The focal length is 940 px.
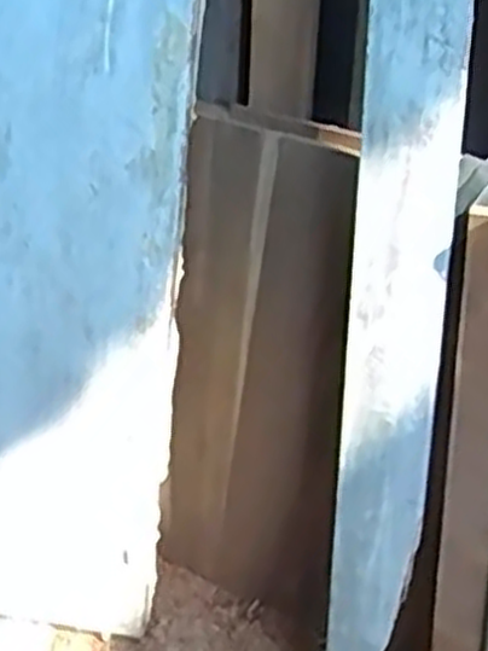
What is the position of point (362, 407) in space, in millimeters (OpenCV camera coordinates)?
(135, 92, 1075)

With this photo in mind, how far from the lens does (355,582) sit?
3.815ft

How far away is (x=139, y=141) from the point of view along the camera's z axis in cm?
103.4

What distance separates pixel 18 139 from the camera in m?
1.051

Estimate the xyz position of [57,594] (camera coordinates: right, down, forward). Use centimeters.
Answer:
(-25.0, 36.0, 129.8)

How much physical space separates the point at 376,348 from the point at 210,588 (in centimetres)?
52.2

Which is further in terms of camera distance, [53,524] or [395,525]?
[53,524]

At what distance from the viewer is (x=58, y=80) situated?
3.336ft

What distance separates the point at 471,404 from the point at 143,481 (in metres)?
0.428

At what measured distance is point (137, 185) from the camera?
1.056 meters

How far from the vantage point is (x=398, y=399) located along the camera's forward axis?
104.6 centimetres

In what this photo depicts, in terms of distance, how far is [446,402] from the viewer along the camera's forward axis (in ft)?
3.482

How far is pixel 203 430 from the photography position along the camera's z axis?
48.14 inches

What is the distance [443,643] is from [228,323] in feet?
1.569

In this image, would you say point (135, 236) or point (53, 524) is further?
point (53, 524)

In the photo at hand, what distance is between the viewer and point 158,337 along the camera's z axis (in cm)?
113.8

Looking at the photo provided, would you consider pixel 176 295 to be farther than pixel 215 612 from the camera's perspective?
No

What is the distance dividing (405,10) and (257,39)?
0.908 feet

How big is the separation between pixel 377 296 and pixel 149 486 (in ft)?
1.349

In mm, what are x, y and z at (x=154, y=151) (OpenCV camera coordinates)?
(-100, -193, 1035)

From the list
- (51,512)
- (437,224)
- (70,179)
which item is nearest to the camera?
(437,224)

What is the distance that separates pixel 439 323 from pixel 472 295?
0.053m

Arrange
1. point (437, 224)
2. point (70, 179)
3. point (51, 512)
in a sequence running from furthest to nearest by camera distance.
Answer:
1. point (51, 512)
2. point (70, 179)
3. point (437, 224)
